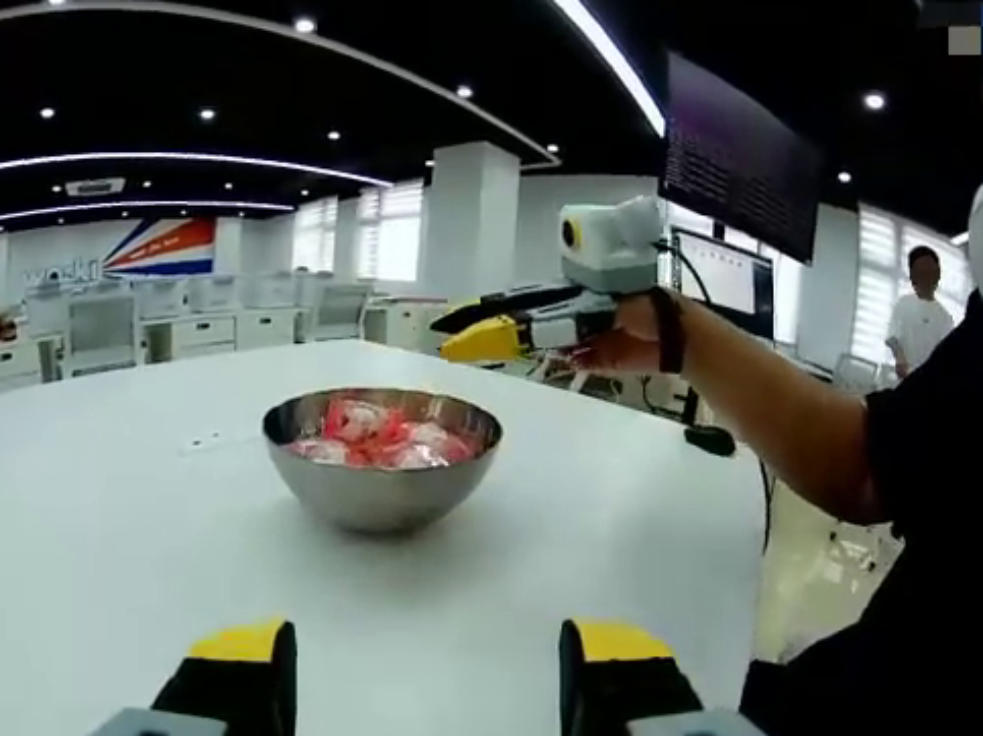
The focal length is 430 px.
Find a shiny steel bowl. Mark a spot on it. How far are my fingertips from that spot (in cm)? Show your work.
Where the fingertips would meet: pixel (420, 586), depth: about 12.4 cm
Shiny steel bowl: pixel (363, 499), depth: about 28.2 cm
Forward = object depth - fingertip depth = 28.2 - 12.4 = 15.8 cm
Right of the fingertips: about -4.1 cm
Down from the fingertips: about 0.2 cm
Distance = sqrt(forward^2 + right^2 + down^2) = sqrt(15.8^2 + (-4.1)^2 + 0.2^2) = 16.3 cm
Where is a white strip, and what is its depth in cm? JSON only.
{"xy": [137, 204], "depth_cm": 501.1}
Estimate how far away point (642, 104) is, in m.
2.244
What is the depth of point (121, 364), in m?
1.821
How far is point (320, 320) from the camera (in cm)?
270.4
